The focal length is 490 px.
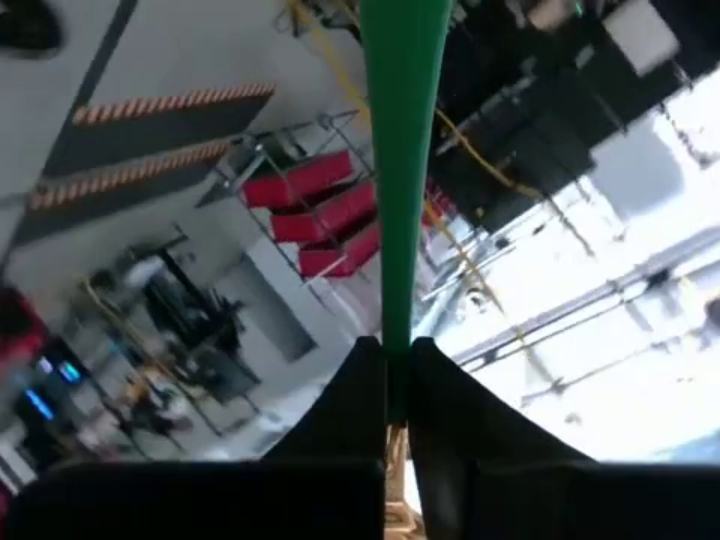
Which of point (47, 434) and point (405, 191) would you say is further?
point (47, 434)

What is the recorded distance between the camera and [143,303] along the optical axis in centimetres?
381.4

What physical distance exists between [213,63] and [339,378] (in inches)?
94.07

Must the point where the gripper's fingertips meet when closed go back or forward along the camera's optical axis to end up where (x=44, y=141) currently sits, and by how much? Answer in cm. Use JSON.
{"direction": "forward", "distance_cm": 170.3}

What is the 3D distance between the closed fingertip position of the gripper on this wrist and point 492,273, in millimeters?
3737

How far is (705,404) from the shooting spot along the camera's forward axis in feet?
11.143

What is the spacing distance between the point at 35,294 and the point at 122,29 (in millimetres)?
2215

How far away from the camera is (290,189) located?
3.313 metres

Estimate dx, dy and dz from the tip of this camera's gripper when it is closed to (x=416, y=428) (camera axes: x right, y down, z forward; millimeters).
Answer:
(4, 7, -28)

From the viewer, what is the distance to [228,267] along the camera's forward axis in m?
4.408

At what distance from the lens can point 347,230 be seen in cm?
357.2

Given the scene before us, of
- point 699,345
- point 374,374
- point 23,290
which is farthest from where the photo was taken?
point 699,345

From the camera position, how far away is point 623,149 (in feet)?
9.585

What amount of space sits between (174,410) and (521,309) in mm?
3082

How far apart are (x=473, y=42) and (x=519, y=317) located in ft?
6.983

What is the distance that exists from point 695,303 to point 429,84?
149.12 inches

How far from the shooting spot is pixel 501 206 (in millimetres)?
2420

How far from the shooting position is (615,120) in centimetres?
224.4

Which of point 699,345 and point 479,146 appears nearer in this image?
point 479,146

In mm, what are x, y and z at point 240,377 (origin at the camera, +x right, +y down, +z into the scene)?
(-952, 852, 3817)

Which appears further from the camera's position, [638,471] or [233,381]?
[233,381]

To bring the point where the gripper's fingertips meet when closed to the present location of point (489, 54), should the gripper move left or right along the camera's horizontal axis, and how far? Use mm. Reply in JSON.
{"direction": "right", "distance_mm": 607}

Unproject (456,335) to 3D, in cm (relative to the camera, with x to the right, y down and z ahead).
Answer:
(79.4, 54.1, 406.9)

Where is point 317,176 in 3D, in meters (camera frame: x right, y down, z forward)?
(-0.314, -0.676, 3.510)

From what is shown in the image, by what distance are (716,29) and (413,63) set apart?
2.412 meters

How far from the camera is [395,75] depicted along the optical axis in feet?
0.294

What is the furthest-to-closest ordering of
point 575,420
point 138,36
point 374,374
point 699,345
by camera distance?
1. point 575,420
2. point 699,345
3. point 138,36
4. point 374,374
